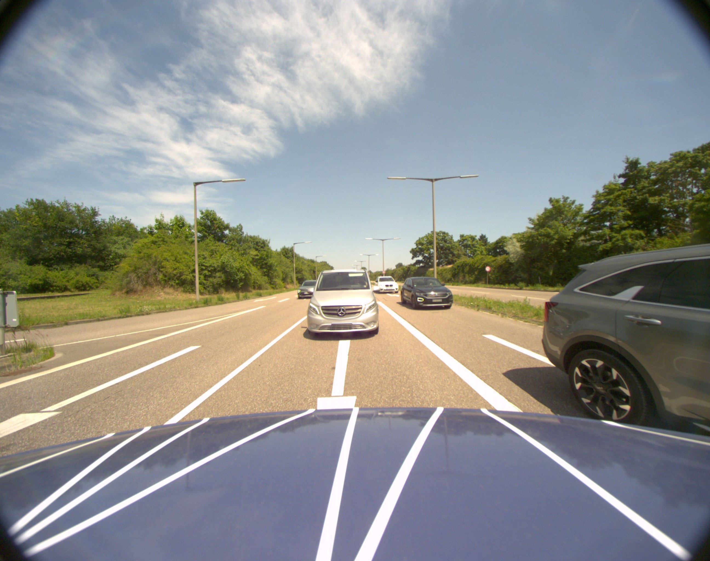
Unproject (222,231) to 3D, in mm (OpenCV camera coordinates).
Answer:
(-17273, -6678, 32126)

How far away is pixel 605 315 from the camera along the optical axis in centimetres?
249

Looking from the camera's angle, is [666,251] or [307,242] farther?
[307,242]

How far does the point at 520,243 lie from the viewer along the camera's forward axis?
2945 cm

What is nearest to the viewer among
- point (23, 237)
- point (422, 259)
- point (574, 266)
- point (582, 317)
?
point (582, 317)

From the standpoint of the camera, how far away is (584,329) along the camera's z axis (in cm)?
265

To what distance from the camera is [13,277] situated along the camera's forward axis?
27.3 meters

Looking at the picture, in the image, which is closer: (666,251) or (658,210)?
(666,251)

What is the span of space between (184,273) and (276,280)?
17.2 meters

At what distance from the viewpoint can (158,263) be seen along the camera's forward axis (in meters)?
21.9

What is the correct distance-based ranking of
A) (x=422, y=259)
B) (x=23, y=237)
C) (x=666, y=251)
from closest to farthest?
(x=666, y=251), (x=23, y=237), (x=422, y=259)

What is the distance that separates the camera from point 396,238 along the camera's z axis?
156 feet

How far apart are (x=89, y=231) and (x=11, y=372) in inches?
1933

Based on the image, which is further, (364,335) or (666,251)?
(666,251)

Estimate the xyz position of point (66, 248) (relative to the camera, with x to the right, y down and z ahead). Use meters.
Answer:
(-41.37, -5.03, 35.54)

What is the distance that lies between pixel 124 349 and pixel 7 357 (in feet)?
6.13

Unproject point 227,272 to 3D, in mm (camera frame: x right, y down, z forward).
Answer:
(-13473, -1117, 26105)

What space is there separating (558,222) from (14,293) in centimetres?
5581

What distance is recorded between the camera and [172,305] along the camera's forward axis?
1664cm

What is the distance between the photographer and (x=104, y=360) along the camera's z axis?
5.75 meters

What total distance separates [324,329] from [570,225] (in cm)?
2801

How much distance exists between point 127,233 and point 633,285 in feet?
207

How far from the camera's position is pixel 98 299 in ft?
69.7
